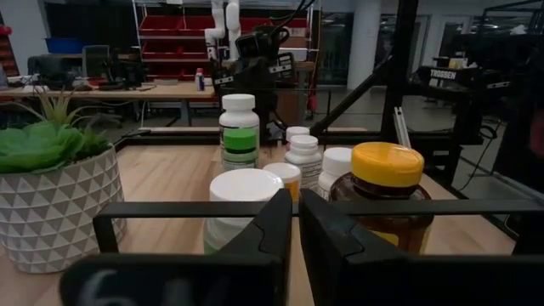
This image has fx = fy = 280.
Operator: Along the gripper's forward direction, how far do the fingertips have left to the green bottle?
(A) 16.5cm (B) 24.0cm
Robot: (B) 24.0cm
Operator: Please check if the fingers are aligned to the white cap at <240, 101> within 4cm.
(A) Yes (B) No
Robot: (B) No
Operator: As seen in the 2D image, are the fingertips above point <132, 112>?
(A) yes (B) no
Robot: (B) no
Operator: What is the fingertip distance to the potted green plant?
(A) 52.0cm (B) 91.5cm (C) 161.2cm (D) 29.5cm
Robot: (D) 29.5cm
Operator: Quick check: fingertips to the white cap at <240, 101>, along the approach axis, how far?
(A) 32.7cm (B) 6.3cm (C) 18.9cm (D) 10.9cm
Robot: (A) 32.7cm
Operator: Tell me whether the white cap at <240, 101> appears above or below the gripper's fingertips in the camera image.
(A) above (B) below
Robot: (A) above
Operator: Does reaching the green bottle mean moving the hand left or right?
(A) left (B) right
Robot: (A) left
